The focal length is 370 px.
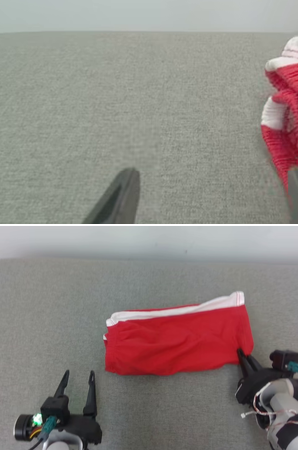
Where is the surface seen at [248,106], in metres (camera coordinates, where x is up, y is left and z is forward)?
(0.004, -0.066, 0.238)

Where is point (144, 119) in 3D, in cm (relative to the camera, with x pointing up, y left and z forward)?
(-0.5, 0.2, 23.8)

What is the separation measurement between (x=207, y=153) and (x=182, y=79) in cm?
8.9

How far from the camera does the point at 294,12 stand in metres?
0.526

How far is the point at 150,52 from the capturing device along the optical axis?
330 mm

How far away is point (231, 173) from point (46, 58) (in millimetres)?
212

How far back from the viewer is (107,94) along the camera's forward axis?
0.269 meters

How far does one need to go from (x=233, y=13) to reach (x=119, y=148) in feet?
1.276

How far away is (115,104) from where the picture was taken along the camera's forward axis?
25.6 cm

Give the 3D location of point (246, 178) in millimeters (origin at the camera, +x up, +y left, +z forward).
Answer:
(-34, -51, 184)

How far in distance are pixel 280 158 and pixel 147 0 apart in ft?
1.374

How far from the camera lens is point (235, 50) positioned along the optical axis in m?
0.320

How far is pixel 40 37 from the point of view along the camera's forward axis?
1.291 ft

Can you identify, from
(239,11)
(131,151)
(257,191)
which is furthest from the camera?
(239,11)

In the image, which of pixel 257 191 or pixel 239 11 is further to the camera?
pixel 239 11

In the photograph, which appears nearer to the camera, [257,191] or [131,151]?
[257,191]

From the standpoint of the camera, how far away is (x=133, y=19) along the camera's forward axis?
0.570 metres

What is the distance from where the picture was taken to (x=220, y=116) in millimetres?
230

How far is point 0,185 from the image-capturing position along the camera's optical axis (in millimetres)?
205

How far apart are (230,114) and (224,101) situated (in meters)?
0.016

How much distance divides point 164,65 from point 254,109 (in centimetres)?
9.4

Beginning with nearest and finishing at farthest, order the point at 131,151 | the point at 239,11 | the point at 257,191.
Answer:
the point at 257,191 < the point at 131,151 < the point at 239,11
